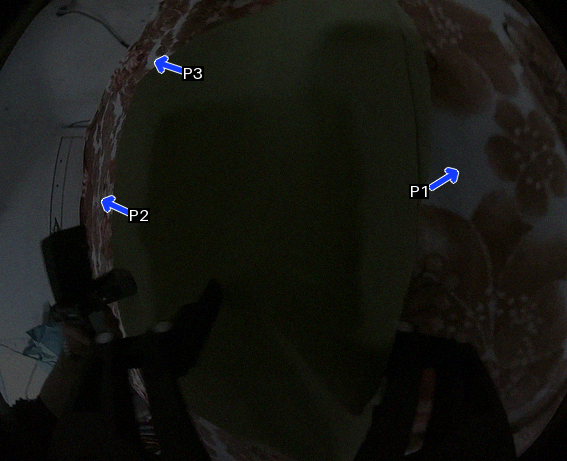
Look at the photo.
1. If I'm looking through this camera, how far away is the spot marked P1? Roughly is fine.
10cm
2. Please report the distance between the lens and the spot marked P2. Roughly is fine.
51cm
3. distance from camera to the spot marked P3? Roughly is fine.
34cm
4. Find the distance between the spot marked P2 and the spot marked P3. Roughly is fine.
45cm
